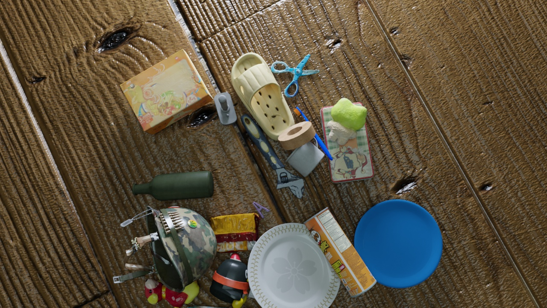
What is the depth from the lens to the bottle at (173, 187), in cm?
103.3
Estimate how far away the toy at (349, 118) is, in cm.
99.6
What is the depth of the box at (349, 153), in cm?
103.7
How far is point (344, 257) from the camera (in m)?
0.951
